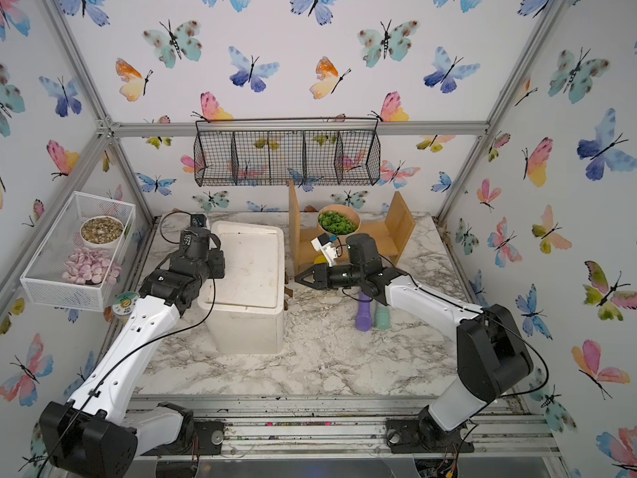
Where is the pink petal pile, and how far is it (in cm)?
(84, 265), 63.6 cm
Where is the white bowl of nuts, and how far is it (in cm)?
(99, 231), 73.6 cm
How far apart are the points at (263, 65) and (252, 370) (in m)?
0.851
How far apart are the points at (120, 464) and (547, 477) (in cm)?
92.1
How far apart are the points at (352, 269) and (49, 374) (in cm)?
77.9
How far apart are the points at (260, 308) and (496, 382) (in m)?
0.447
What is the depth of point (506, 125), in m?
0.919
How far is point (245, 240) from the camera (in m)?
0.852
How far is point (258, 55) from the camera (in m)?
0.826
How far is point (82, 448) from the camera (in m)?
0.374
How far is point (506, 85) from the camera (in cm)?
85.9
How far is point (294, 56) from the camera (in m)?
0.826
